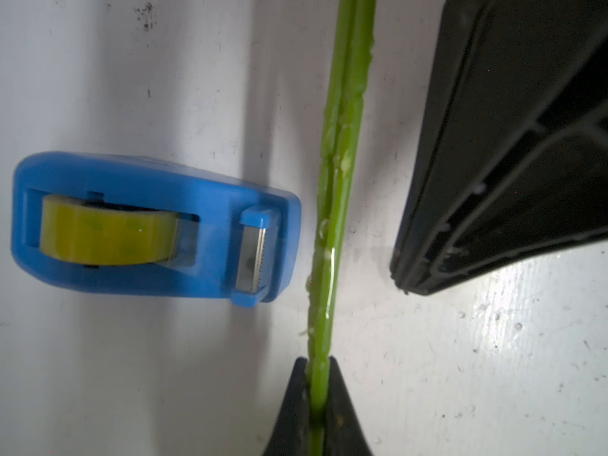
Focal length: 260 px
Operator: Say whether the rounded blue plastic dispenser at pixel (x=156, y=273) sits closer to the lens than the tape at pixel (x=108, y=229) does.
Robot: No
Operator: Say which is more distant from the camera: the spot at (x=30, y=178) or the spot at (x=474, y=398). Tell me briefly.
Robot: Looks like the spot at (x=474, y=398).
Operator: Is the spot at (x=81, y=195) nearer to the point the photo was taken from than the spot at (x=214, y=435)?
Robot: Yes
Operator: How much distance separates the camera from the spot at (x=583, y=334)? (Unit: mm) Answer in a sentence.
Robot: It's about 126 mm away.
